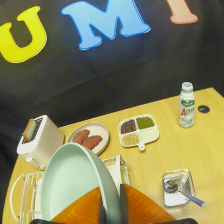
(1) How much more depth does the point at [146, 87] have than the point at [74, 23]? Measure in cm. Leave out the unit.
Solution: 25.4
(2) What's the distance to the point at [114, 128] from the camera position? Measure in cm. Leave out the unit.
Solution: 66.8
(3) How far apart are the point at [146, 87] and the point at [53, 45] in real space, point to point? Measure in cm. Leave out the unit.
Solution: 51.7
(4) Is the point at [119, 143] farther from the camera than the point at [181, 152], or is it the other way around?
Solution: point at [119, 143]
(5) From the camera, how far is the point at [53, 45]? Measure in cm. Leave out the unit.
Solution: 57.4
